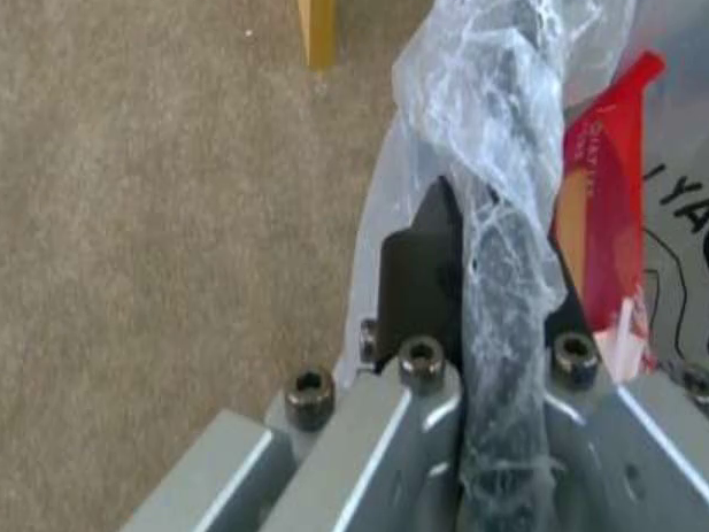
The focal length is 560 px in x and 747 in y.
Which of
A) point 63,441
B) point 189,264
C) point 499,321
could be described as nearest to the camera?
point 499,321

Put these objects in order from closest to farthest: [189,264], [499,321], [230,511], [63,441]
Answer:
[230,511], [499,321], [63,441], [189,264]

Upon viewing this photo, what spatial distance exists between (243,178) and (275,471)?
0.48 m

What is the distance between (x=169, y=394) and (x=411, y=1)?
0.41 meters

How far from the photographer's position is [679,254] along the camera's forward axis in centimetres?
23.9

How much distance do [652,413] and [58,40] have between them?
637 millimetres

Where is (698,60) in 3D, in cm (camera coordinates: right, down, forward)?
(12.5, -5.6, 18.9)

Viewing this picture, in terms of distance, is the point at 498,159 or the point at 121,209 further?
the point at 121,209

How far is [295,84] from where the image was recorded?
59.1 cm

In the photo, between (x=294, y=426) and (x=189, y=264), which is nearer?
(x=294, y=426)

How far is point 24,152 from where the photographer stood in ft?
1.76

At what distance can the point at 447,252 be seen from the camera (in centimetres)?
12.0

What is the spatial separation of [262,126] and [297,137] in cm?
3.5

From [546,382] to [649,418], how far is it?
2.2cm

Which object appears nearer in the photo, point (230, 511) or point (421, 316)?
point (230, 511)

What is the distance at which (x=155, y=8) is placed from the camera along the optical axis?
0.61 metres

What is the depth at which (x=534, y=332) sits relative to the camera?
4.04 inches

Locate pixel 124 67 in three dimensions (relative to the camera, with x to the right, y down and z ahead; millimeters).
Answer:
(-232, -152, 583)

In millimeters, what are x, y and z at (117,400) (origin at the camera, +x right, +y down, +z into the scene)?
(-190, 81, 478)

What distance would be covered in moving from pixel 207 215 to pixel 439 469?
0.47 meters

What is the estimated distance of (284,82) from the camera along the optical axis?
59.2cm

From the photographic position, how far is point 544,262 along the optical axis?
10.6 cm

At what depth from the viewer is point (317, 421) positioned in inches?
3.88
